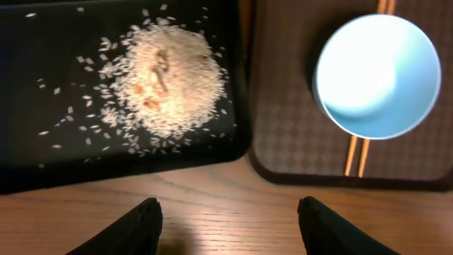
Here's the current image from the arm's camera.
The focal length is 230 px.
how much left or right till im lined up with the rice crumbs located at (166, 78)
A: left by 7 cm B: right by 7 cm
A
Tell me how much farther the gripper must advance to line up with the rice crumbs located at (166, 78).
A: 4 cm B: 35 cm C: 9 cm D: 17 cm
D
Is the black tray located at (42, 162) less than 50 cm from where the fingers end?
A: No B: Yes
B
